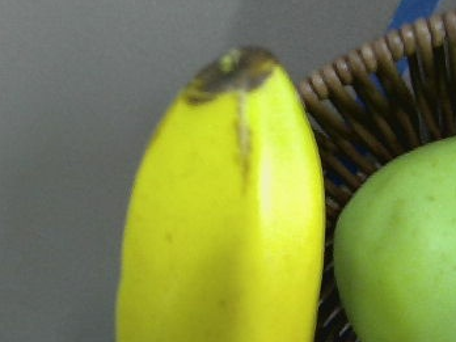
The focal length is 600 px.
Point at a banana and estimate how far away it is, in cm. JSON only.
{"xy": [223, 239], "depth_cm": 10.4}
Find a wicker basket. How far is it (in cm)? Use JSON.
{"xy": [450, 74], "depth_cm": 15.2}
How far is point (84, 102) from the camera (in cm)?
20.5
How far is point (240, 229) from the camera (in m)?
0.103
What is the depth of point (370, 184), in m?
0.139
